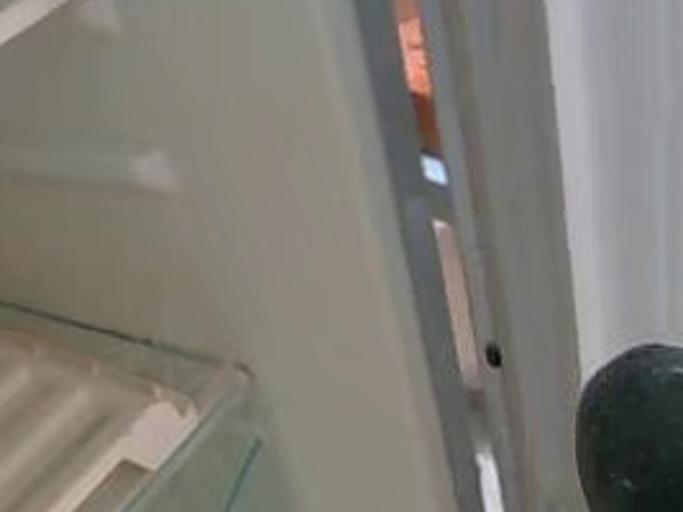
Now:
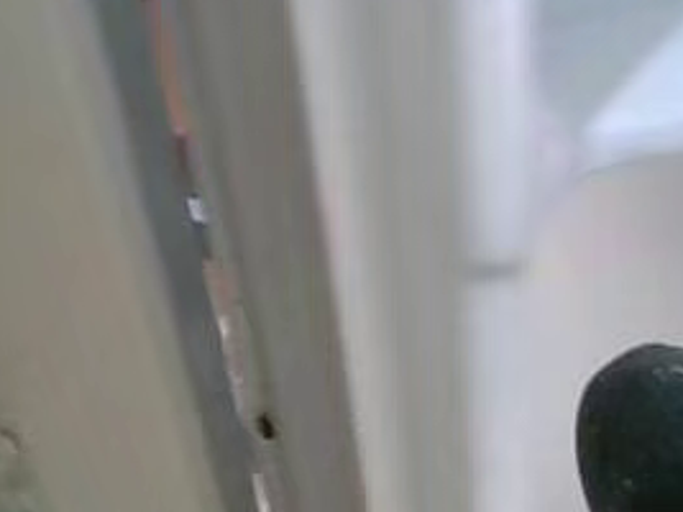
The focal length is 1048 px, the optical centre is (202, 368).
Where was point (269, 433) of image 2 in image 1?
[496, 362]
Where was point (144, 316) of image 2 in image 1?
[381, 260]
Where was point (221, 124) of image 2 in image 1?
[469, 91]
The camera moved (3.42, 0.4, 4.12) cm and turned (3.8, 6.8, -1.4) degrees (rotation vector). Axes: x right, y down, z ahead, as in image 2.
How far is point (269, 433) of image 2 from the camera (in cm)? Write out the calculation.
Match in image 1: (496, 362)
Lens distortion: small
Without the rotation = (496, 362) rotated by (-3.8, -6.8, 1.4) degrees = (365, 436)
Parallax in x = 365 - 269 = 96 px
Pixels from centre = 365 - 202 = 163 px
Depth = (focal length * move right - pixels from centre * move ahead) / parallax = (1048 * 3.42 - 163 * 4.12) / 96 = (3584.16 - 671.56) / 96 = 2912.6 / 96 = 30.3 cm
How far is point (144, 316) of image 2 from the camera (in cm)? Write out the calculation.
Match in image 1: (381, 260)
Lens distortion: small
Without the rotation = (381, 260) rotated by (-3.8, -6.8, 1.4) degrees = (256, 334)
Parallax in x = 256 - 144 = 112 px
Pixels from centre = 256 - 202 = 54 px
Depth = (focal length * move right - pixels from centre * move ahead) / parallax = (1048 * 3.42 - 54 * 4.12) / 112 = (3584.16 - 222.48) / 112 = 3361.68 / 112 = 30.0 cm
